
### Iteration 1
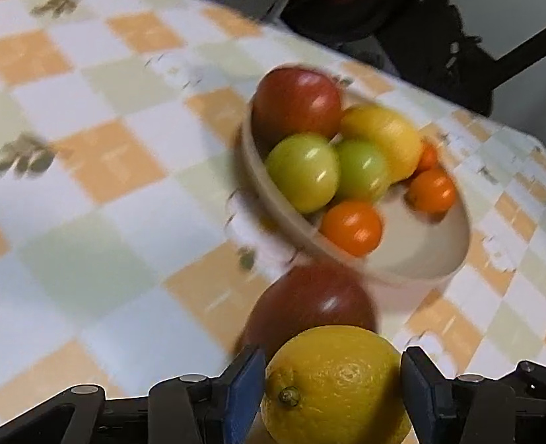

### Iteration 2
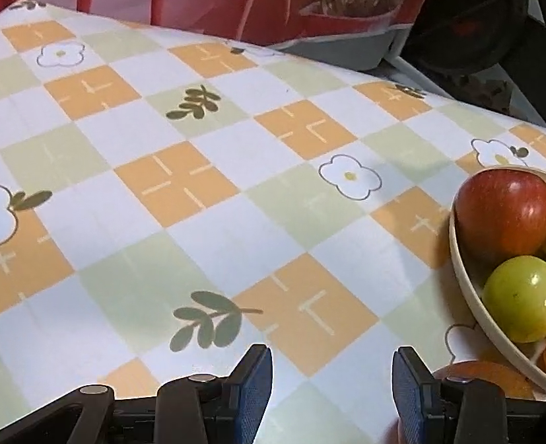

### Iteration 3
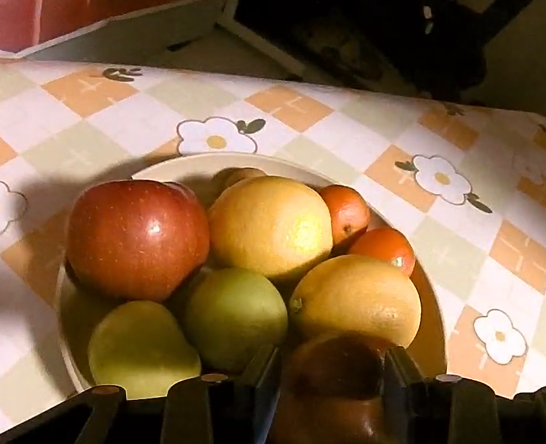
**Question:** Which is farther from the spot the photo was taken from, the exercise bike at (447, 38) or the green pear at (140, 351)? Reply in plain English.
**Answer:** Of the exercise bike at (447, 38) and the green pear at (140, 351), the one with the larger depth is the exercise bike.

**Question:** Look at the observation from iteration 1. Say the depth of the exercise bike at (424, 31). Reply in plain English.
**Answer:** The depth of the exercise bike at (424, 31) is 49.6 inches.

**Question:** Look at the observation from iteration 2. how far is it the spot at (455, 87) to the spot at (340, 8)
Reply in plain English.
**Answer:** The spot at (455, 87) and the spot at (340, 8) sit about 20.8 inches from each other.

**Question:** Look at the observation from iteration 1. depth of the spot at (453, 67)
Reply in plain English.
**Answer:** The depth of the spot at (453, 67) is 47.5 inches.

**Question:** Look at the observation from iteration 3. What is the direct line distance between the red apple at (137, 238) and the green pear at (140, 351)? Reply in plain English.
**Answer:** The segment joining the red apple at (137, 238) and the green pear at (140, 351) has a length of 1.8 inches.

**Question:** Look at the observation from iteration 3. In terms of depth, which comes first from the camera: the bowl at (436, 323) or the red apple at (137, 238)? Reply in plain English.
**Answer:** Looking at the bowl at (436, 323) and the red apple at (137, 238), the camera sits closer to the red apple.

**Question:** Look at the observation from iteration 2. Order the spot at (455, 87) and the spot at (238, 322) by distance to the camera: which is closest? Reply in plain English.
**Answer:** In the comparison between the spot at (455, 87) and the spot at (238, 322), the closer to the camera is the spot at (238, 322).

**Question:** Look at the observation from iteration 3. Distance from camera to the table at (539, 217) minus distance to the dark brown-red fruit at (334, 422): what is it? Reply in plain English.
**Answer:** The additional distance from the camera to the table at (539, 217), beyond the dark brown-red fruit at (334, 422), is 9.7 inches.

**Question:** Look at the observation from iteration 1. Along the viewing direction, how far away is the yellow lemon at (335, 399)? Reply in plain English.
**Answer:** The depth of the yellow lemon at (335, 399) is 5.5 inches.

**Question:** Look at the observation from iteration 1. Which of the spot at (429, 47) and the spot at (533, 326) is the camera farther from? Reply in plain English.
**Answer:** Seen from the camera, of the spot at (429, 47) and the spot at (533, 326) the further one is the spot at (429, 47).

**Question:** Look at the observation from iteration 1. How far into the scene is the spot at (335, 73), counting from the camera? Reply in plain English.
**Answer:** The distance between the camera and the spot at (335, 73) comes out to 19.3 inches.

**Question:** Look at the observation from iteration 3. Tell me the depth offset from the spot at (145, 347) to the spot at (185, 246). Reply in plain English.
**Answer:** Seen from the camera, the spot at (185, 246) lies further off than the spot at (145, 347) by about 1.3 inches.

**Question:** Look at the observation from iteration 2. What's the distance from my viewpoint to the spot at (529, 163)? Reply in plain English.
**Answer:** The range from the camera to the spot at (529, 163) is 15.8 inches.

